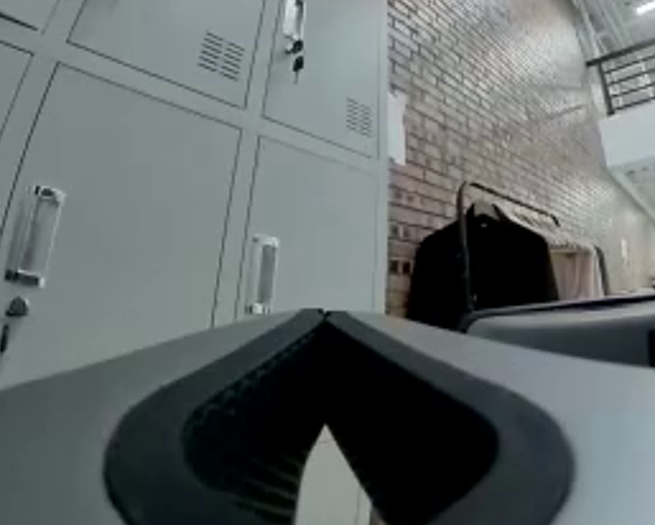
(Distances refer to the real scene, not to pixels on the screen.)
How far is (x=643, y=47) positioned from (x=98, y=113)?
233.07 inches

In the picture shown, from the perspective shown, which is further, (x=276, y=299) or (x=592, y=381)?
(x=276, y=299)

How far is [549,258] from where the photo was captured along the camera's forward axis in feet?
4.136

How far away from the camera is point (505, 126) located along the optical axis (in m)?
2.079

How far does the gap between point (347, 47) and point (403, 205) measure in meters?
0.846

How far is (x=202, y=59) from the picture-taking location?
47.6 centimetres

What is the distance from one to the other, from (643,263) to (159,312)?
633.0 centimetres

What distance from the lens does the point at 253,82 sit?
21.02 inches

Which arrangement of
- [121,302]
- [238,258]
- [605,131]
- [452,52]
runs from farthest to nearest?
[605,131] > [452,52] > [238,258] > [121,302]

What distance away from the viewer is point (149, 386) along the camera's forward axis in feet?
0.255

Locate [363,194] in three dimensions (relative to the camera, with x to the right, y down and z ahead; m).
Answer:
(0.065, -0.118, 0.687)

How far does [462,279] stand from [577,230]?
224.0 centimetres

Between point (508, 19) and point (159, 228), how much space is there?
2.990 meters

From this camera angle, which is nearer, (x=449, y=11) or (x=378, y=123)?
(x=378, y=123)

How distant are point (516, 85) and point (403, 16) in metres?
1.204

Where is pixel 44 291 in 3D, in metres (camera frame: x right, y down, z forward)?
(-0.298, 0.051, 0.372)

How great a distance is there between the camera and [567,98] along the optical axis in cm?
304.3

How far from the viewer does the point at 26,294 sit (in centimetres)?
35.9

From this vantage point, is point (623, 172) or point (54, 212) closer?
point (54, 212)

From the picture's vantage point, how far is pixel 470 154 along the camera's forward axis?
5.855 feet

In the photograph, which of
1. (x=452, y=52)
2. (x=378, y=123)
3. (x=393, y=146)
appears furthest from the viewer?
(x=452, y=52)

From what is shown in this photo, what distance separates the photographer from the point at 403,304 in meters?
1.441

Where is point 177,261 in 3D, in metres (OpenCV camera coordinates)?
(-0.185, 0.005, 0.472)
